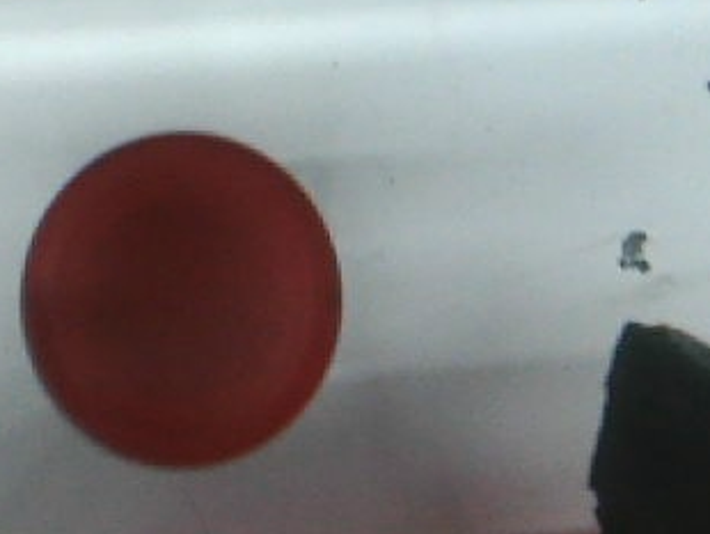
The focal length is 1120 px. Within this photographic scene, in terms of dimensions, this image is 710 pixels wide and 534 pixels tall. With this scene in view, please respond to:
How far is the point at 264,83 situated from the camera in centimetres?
21.1

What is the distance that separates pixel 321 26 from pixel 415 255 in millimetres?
47

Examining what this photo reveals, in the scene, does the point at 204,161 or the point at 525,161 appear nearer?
the point at 204,161

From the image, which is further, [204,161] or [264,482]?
[264,482]

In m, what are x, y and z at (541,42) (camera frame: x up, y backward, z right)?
(0.044, -0.221, 0.036)

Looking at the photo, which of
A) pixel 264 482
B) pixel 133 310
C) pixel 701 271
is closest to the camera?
pixel 133 310

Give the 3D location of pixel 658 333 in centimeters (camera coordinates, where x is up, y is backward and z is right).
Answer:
(-0.5, -10.2, 2.6)

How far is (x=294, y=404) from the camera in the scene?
0.136m

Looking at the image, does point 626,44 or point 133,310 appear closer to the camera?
point 133,310

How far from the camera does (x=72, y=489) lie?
7.79 inches

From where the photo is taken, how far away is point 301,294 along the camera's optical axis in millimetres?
136

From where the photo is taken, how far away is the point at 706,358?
3.78 inches

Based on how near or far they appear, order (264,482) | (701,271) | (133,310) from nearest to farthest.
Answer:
1. (133,310)
2. (264,482)
3. (701,271)

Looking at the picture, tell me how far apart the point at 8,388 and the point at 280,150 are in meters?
0.066

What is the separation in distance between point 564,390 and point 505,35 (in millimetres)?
68

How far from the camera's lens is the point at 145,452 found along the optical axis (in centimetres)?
13.5

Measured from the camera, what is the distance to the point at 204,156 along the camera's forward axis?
0.135 metres

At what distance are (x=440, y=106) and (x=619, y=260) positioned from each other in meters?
0.044

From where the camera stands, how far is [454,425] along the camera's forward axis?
0.686ft

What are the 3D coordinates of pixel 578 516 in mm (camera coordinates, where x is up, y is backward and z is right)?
(-43, -210, 39)

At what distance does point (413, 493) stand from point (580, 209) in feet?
0.202

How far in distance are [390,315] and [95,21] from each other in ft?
0.257

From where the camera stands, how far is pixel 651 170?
0.222 m
